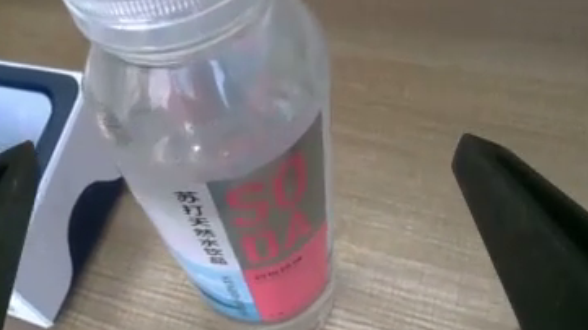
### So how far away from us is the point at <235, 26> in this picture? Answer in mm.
90 mm

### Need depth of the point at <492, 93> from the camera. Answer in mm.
314 mm

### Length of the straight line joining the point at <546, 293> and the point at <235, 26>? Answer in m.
0.068 m

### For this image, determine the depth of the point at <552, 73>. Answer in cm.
31.9 cm

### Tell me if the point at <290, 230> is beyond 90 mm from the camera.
yes

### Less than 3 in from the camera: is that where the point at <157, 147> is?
no

